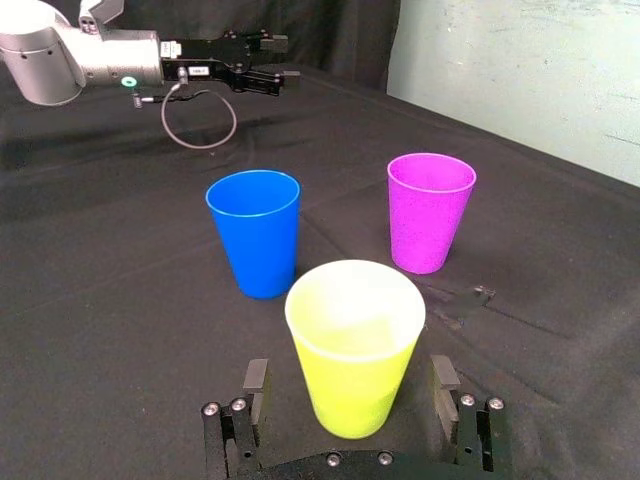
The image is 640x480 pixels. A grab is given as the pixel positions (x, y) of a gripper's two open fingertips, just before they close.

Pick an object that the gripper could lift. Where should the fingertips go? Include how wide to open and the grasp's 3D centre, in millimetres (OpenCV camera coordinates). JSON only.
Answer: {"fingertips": [[267, 338], [440, 349]], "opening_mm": 84, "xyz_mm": [14, 48, 192]}

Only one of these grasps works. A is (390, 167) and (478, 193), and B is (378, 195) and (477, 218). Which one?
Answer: B

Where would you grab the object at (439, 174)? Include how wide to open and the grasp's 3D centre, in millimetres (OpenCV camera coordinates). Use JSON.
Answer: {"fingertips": [[371, 198], [483, 213]], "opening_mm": 84, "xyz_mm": [78, -32, 303]}

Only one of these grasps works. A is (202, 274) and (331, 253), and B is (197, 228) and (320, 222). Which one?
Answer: B

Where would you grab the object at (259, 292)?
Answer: [[198, 234], [316, 219]]

